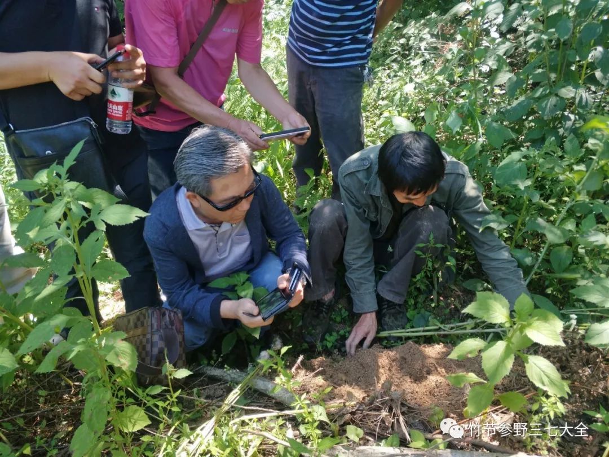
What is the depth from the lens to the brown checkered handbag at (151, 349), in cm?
216.0
